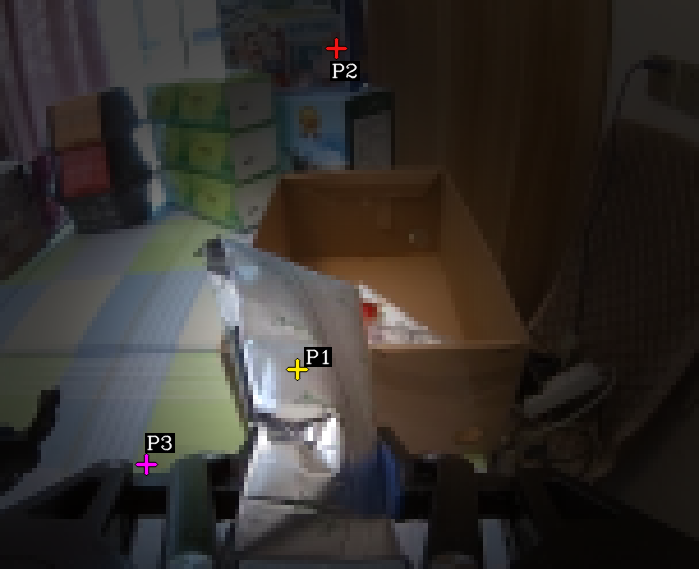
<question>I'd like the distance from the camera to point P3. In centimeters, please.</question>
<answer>36.0</answer>
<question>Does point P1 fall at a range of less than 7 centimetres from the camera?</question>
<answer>No</answer>
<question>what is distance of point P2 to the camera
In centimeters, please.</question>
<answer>62.9</answer>
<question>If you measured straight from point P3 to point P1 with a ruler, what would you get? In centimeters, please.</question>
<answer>33.2</answer>
